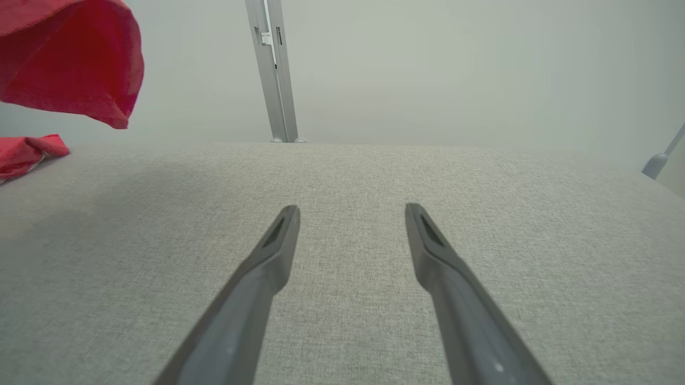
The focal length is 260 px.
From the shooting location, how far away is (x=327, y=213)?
252mm

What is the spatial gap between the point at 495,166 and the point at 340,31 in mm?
441

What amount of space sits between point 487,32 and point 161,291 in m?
0.689

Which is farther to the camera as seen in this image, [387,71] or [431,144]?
[431,144]

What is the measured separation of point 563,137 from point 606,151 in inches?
5.08

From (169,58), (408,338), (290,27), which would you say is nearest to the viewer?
(408,338)

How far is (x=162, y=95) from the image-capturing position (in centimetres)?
69.8

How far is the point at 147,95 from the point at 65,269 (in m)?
0.665

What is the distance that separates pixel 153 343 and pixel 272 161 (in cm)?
23.4

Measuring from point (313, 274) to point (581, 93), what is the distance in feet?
2.440

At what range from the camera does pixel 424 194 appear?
0.278m

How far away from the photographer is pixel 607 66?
21.30 inches

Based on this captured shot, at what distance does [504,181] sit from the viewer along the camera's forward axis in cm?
30.1

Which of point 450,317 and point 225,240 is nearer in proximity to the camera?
point 450,317

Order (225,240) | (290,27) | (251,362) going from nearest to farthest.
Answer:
(251,362) → (225,240) → (290,27)

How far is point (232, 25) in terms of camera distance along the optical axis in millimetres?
584

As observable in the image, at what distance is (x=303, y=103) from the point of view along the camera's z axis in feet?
2.197

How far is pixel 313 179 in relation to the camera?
11.97 inches

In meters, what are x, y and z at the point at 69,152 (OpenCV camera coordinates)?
(-0.445, -0.067, 0.415)

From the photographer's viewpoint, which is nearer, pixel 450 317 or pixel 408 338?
pixel 450 317

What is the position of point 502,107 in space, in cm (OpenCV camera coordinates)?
(38.3, -20.3, 61.9)

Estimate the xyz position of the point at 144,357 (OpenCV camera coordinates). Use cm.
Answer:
(-11.8, 10.0, 15.4)

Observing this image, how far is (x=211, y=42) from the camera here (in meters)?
0.610
